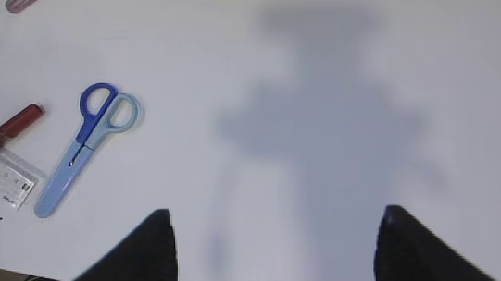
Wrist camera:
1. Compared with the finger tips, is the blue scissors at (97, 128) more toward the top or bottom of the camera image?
top
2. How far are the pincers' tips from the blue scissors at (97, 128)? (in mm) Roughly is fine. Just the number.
304
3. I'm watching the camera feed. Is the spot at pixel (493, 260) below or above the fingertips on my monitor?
below
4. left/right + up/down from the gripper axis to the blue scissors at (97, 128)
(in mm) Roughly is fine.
left by 143, then down by 88
